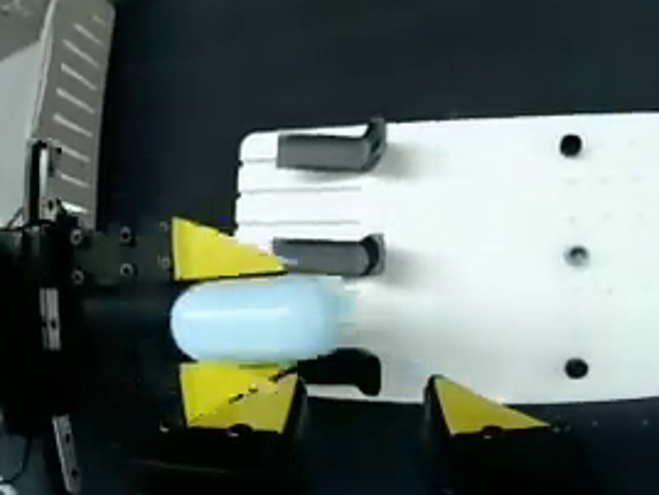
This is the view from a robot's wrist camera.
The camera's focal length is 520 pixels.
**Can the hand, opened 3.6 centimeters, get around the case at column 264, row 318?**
Yes.

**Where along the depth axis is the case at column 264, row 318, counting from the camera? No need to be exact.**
About 13 centimeters.

